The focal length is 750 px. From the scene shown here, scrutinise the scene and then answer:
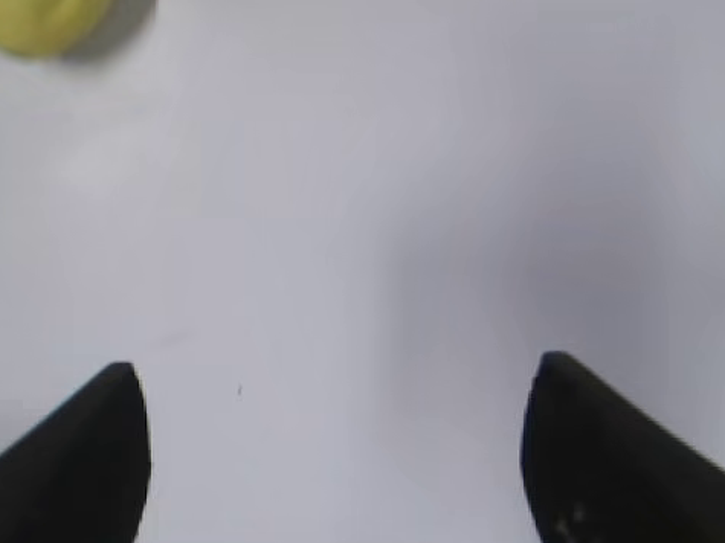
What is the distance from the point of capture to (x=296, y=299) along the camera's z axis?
32.7cm

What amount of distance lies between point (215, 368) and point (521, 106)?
0.570ft

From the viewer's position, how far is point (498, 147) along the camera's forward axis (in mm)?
318

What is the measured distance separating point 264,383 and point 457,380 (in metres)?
0.09

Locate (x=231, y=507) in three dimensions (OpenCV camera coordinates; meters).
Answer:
(-0.060, 0.107, 0.341)

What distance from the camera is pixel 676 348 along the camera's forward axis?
334 mm

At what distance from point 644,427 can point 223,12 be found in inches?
10.39

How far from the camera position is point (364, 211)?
321 mm

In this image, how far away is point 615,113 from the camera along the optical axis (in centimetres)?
31.7

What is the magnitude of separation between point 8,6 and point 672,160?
0.869ft

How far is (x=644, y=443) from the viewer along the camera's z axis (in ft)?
0.30

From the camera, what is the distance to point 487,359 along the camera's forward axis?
333 millimetres

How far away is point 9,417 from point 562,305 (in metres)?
0.25

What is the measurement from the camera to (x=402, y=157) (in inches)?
12.53

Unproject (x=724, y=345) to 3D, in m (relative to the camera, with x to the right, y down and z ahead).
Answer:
(0.158, 0.032, 0.334)

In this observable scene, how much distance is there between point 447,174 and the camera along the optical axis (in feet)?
1.05

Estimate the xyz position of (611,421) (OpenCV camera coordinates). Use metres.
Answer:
(0.031, 0.019, 0.096)

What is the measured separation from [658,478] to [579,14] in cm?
26.5
